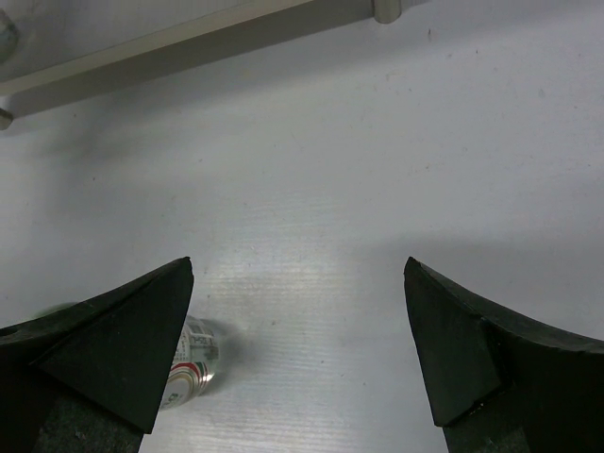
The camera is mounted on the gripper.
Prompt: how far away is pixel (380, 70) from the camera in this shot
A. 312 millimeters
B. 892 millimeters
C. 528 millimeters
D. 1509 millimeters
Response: A

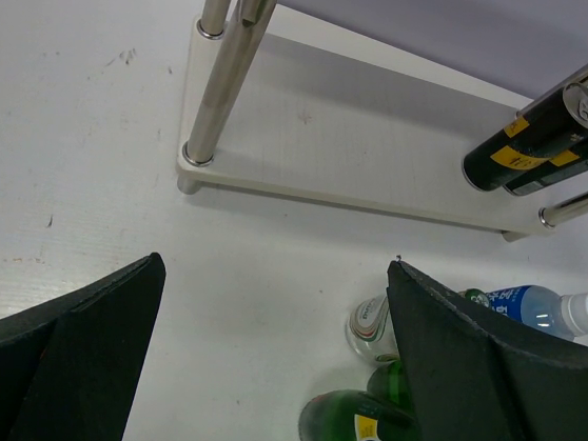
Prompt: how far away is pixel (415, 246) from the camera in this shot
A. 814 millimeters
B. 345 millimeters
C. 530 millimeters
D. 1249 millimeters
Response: C

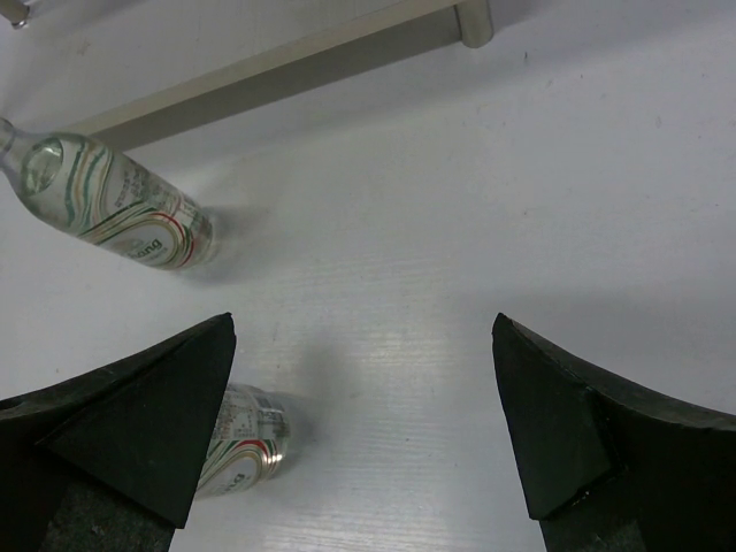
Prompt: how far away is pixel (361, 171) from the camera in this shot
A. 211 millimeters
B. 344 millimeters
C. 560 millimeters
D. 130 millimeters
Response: B

